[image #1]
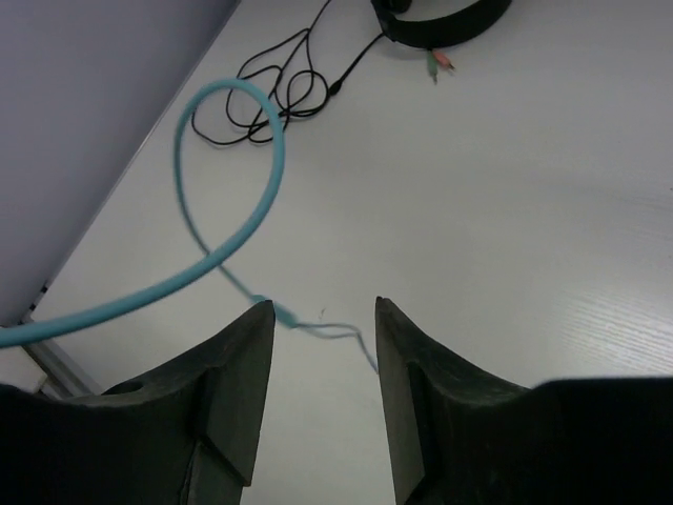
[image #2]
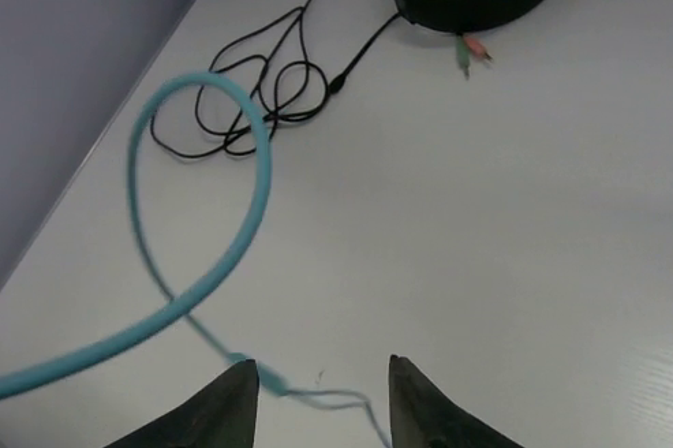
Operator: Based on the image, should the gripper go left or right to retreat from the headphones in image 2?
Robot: left
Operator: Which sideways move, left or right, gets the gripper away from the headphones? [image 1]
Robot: left
